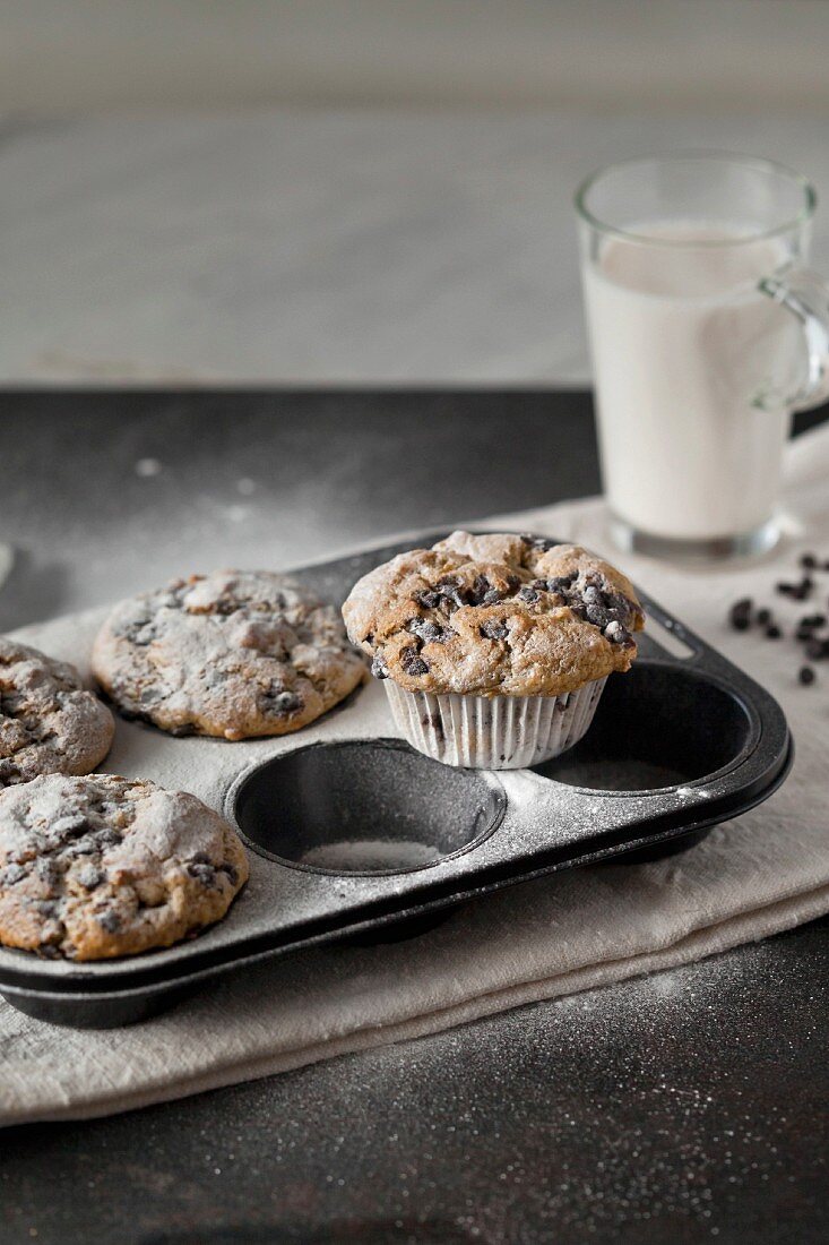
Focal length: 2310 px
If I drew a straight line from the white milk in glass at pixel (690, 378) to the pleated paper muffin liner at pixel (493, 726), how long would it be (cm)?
19.4

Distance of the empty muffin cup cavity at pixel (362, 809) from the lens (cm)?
62.8

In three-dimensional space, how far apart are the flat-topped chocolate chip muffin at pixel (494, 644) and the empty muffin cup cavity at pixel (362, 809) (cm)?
6.9

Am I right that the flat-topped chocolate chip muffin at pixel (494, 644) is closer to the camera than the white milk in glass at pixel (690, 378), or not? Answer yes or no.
yes

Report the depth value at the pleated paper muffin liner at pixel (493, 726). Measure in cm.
59.9

